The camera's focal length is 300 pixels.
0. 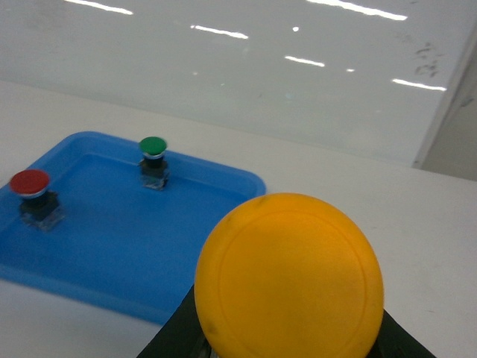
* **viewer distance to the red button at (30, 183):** 33.0 cm
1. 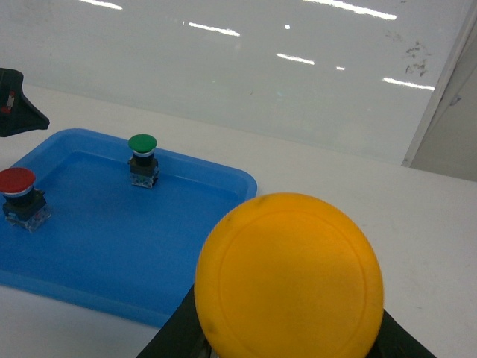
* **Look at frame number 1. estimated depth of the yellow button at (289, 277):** 6.4 cm
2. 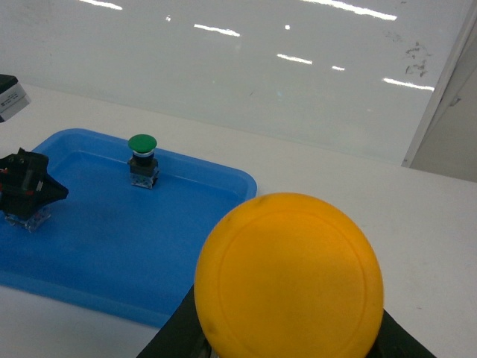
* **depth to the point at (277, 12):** 54.1 cm
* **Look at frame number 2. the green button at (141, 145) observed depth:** 39.9 cm
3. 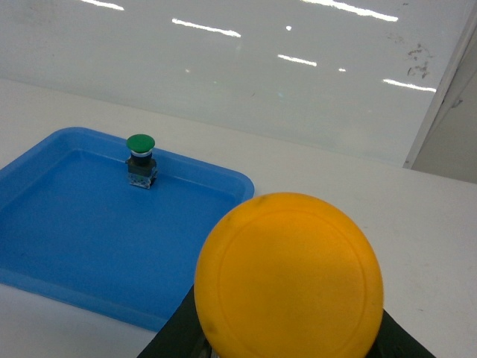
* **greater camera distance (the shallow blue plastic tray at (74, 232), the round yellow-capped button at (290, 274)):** the shallow blue plastic tray
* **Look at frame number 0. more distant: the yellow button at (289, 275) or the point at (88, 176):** the point at (88, 176)
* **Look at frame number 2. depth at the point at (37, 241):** 34.7 cm
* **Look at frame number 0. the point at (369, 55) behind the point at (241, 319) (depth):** 49.6 cm
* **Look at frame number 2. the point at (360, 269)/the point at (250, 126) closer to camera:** the point at (360, 269)
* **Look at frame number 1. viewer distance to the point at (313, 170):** 56.0 cm
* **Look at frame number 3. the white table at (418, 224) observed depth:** 50.2 cm
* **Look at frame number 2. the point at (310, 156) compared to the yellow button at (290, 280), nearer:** the yellow button at (290, 280)
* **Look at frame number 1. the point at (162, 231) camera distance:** 39.3 cm
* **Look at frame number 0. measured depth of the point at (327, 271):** 6.5 cm
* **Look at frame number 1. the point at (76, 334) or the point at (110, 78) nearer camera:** the point at (76, 334)
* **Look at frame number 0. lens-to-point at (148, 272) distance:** 34.9 cm
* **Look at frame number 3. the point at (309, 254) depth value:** 6.4 cm
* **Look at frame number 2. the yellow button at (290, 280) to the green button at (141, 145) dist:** 37.4 cm
